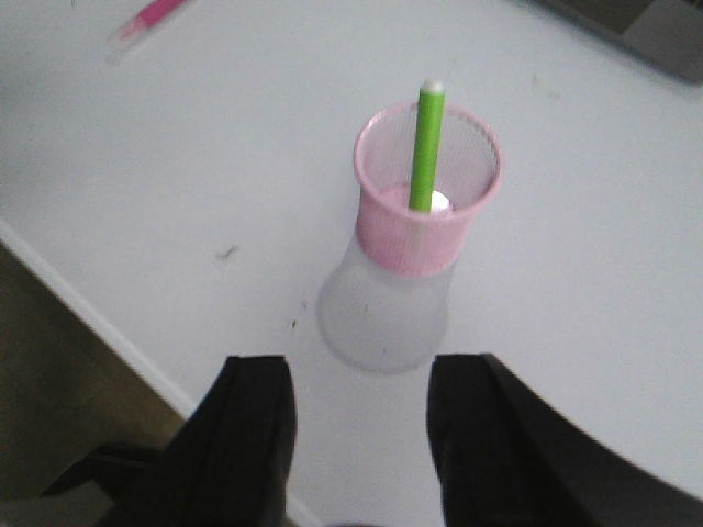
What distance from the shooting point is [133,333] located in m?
0.365

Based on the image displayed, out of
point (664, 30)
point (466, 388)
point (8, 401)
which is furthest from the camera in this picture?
point (8, 401)

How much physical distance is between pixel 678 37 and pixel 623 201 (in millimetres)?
180

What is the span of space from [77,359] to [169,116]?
2.826 feet

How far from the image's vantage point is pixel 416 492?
32.4 centimetres

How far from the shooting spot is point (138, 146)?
1.418 feet

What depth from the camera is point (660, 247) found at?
0.394m

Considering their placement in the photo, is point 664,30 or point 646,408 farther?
point 664,30

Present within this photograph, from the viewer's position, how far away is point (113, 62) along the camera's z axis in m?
0.471

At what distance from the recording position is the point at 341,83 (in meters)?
0.462

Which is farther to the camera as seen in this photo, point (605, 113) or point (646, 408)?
point (605, 113)

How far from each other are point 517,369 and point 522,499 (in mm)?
296

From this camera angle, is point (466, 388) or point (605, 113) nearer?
point (466, 388)

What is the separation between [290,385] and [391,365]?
25.5 cm

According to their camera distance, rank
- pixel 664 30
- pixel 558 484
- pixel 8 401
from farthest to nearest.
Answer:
pixel 8 401
pixel 664 30
pixel 558 484

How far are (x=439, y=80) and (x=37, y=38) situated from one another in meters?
0.358

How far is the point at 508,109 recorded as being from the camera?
0.450m

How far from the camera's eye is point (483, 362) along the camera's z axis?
0.350ft

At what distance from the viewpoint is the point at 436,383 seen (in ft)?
0.337

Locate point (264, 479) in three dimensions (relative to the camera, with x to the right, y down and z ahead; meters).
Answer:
(-0.013, 0.033, 0.077)

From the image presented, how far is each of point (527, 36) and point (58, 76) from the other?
41.1 centimetres

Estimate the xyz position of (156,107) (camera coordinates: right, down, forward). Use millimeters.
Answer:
(-165, -120, 449)

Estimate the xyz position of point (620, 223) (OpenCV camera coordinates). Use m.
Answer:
(0.197, -0.021, 0.403)
